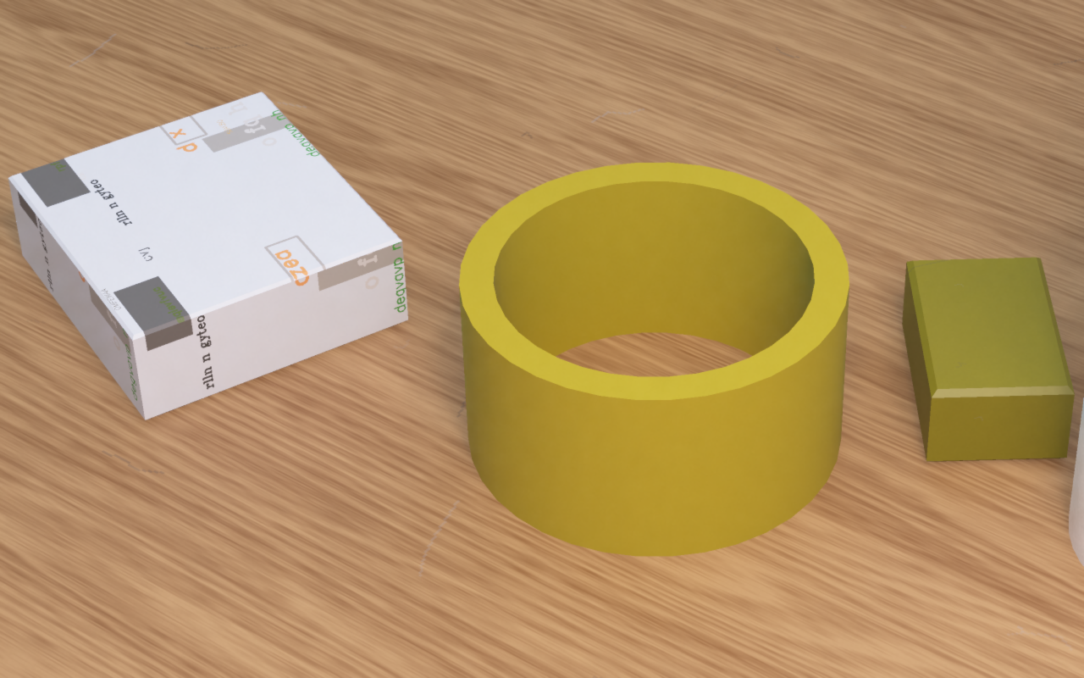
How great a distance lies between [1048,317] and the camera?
66.4 cm

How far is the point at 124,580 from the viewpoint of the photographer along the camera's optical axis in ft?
2.081

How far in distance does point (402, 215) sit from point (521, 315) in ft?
0.270

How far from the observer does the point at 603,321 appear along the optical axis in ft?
2.283

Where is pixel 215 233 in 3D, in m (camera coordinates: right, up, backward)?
(-0.084, 0.027, -0.694)

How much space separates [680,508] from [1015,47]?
0.790 feet

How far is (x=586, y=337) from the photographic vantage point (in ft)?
2.286

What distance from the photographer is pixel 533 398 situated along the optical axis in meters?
0.618

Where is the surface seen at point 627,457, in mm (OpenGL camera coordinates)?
(20, -27, -617)

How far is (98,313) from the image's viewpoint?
682 mm

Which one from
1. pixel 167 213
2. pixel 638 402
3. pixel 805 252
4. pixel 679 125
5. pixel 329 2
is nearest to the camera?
pixel 638 402

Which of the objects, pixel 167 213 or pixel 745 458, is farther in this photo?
pixel 167 213

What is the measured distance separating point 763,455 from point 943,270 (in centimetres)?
8.7

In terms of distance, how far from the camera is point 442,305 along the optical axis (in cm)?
71.2

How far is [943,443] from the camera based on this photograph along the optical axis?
2.142ft

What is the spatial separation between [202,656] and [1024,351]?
0.209 meters

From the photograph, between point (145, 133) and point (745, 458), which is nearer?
point (745, 458)

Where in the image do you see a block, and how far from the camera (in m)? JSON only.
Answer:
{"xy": [987, 360], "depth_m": 0.652}
